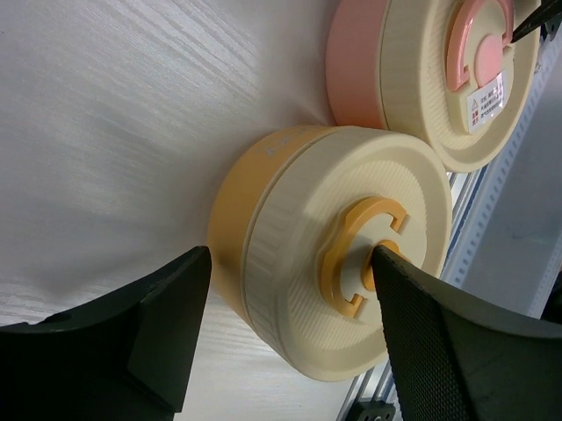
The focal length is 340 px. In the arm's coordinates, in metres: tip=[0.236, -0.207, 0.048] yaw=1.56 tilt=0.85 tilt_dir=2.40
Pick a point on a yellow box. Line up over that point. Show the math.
Yellow box: at (307, 263)
Going straight down, the gripper lands at: (287, 255)
Offset right in the image ≈ -0.006 m (measured parallel to the ground, though from here the point appears right of the landing spot)
Offset up in the image ≈ 0.005 m (measured parallel to the ground, though from here the point appears below the landing spot)
Image right, in the arm's axes = (cos(yaw), sin(yaw)) = (cos(1.56), sin(1.56)) = (0.011, 1.000)
Image up, in the arm's axes = (-sin(yaw), cos(yaw)) = (-1.000, 0.011)
Move = offset right · image right + offset up · image up = -0.006 · (0.011, 1.000) + 0.005 · (-1.000, 0.011) = (-0.005, -0.006) m
New position = tip + move = (0.236, -0.207) + (-0.005, -0.006) = (0.231, -0.213) m
Length of the move = √((-0.005)² + (-0.006)²) = 0.008 m
Already lined up (within 0.02 m)? 0.008 < 0.02, so yes
